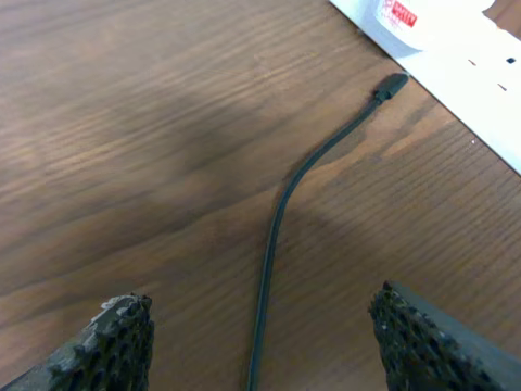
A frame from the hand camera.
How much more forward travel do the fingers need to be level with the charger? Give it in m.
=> roughly 0.096 m
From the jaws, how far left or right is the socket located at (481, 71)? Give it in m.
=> 0.142 m right
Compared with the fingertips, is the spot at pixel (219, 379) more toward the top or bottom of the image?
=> bottom
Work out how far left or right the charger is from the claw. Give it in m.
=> 0.015 m right
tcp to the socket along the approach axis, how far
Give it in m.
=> roughly 0.158 m
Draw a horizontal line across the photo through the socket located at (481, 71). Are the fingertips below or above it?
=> below
